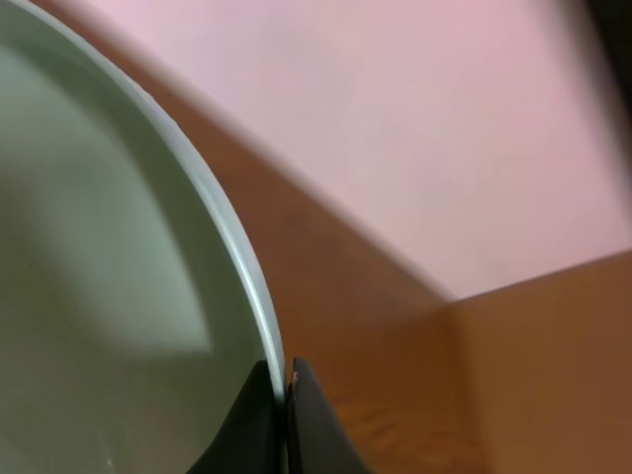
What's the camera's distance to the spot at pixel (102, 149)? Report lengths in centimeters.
The z-distance from the camera to the spot at pixel (102, 149) is 10.1 centimeters.
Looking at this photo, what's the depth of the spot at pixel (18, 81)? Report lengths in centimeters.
The camera sees the spot at pixel (18, 81) at a depth of 9.9 centimeters.
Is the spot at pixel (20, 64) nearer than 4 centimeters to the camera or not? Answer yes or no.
no
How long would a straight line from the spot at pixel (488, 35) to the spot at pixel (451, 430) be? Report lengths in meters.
The actual distance between the spot at pixel (488, 35) and the spot at pixel (451, 430) is close to 0.609 meters.
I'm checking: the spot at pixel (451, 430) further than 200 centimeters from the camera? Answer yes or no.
no
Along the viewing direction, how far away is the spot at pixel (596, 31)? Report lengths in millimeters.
In camera coordinates, the spot at pixel (596, 31) has a depth of 503 millimeters.
